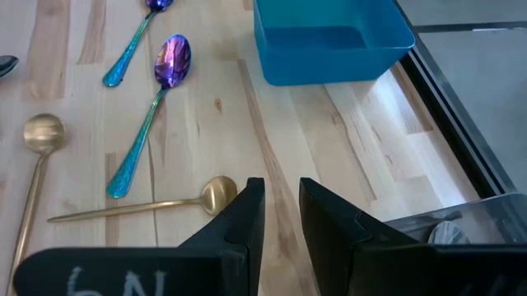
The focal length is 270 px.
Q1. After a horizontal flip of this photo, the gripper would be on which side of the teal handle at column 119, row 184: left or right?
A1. Left

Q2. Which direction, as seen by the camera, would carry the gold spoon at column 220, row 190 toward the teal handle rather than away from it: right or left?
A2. Left

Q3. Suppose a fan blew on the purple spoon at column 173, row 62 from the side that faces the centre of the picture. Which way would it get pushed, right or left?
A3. Left

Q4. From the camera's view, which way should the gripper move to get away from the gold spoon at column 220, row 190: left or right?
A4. Right

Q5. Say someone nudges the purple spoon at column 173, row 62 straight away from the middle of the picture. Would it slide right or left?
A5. Left

